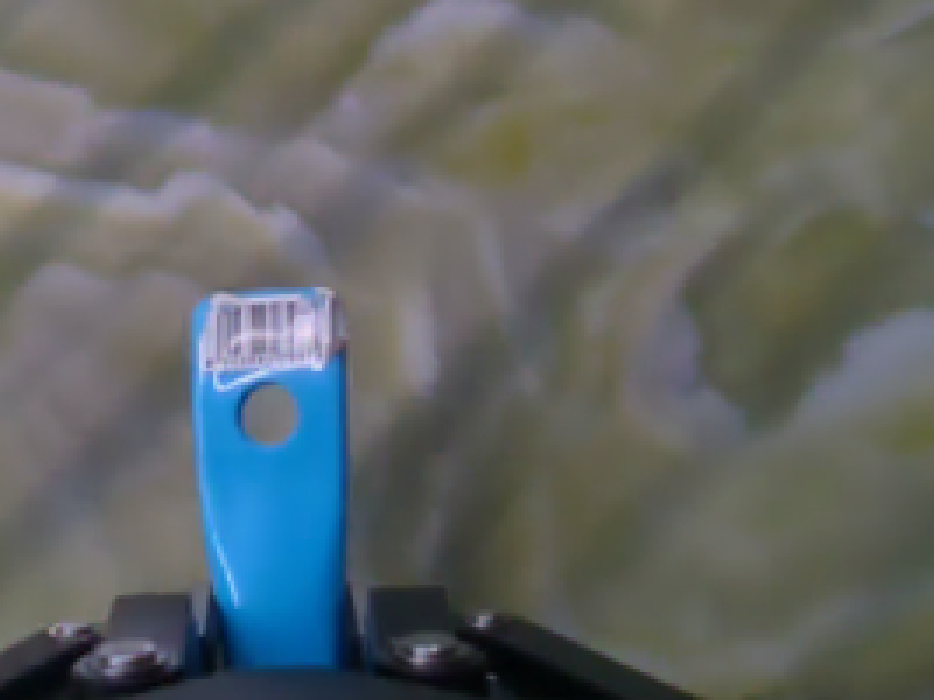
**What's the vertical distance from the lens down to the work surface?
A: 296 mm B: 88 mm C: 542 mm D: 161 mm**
A

